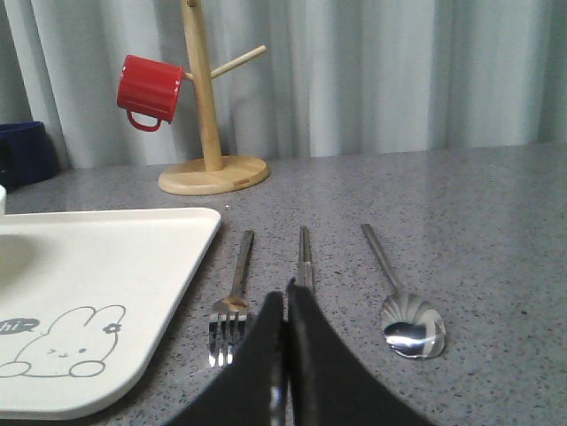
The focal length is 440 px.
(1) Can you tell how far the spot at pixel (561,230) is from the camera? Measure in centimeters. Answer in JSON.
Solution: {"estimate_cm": 38.4}
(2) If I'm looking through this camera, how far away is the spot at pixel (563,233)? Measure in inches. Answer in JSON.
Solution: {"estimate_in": 14.8}
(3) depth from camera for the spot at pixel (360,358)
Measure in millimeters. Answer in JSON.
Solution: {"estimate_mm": 252}
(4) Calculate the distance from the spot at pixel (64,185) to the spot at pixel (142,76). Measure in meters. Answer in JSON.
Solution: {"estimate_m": 0.212}
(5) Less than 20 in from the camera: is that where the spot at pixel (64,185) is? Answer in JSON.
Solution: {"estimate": false}
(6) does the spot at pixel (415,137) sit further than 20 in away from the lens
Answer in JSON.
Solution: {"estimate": true}
